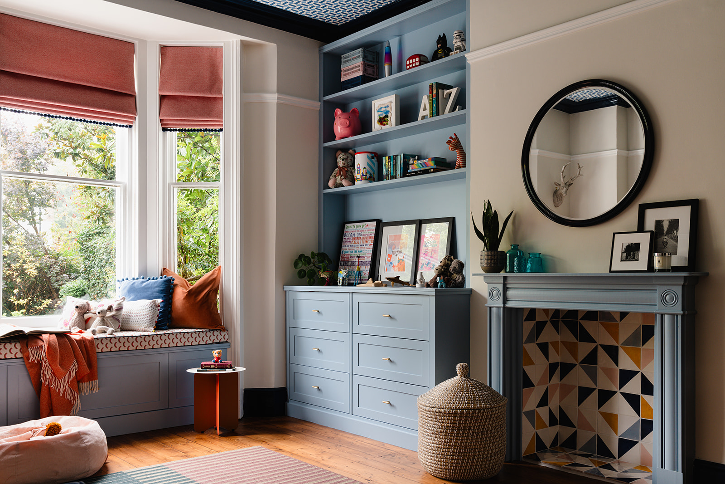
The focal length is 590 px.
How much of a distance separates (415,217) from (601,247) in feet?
4.88

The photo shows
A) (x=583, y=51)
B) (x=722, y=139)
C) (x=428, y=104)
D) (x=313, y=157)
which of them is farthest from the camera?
(x=313, y=157)

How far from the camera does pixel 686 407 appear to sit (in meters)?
2.48

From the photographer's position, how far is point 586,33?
2963mm

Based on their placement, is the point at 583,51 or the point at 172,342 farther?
the point at 172,342

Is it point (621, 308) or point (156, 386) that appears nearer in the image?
point (621, 308)

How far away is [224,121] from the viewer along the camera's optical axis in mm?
4254

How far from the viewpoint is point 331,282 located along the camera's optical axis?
4.36 metres

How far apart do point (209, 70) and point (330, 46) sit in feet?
3.05

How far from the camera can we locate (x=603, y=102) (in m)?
2.89

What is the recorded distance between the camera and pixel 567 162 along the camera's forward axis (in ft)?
9.94

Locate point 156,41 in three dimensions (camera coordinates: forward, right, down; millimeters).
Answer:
(4258, -1493, -1452)

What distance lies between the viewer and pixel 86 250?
409 centimetres

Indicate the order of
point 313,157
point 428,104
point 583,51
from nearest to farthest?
point 583,51
point 428,104
point 313,157

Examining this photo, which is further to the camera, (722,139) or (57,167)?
(57,167)

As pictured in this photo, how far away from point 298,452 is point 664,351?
197 cm

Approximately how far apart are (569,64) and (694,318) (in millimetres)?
1391

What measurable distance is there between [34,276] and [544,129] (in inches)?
131

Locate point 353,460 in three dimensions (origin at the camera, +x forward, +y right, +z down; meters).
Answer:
(3.16, -0.05, 1.18)

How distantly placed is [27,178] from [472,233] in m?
2.90

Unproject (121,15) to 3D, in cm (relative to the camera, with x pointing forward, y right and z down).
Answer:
(381, -157, -147)

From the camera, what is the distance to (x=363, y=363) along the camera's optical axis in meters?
3.71

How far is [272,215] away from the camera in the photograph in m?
4.31
